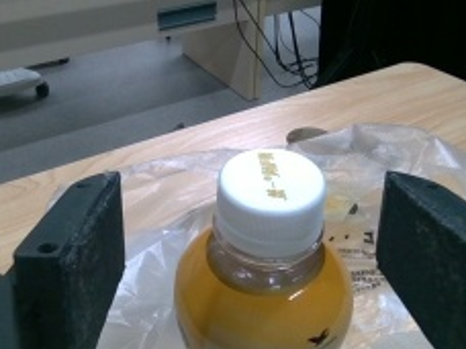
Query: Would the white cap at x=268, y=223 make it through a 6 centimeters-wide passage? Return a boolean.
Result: True
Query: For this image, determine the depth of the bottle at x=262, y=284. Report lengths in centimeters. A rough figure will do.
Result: 13 centimeters
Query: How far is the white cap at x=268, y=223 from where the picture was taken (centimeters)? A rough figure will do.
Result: 11 centimeters
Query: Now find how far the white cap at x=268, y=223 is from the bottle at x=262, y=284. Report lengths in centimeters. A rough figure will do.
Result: 2 centimeters
